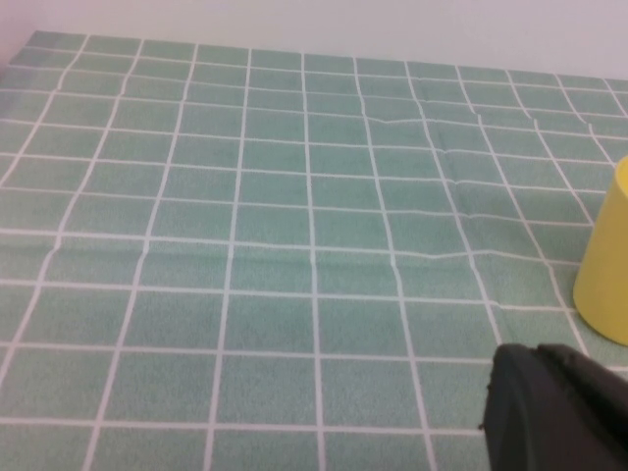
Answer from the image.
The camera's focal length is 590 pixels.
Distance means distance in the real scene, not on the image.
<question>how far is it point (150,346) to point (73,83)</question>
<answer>0.322 m</answer>
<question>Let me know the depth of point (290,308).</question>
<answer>0.330 m</answer>
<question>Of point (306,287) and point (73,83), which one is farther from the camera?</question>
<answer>Point (73,83)</answer>
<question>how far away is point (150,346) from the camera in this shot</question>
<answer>0.304 m</answer>
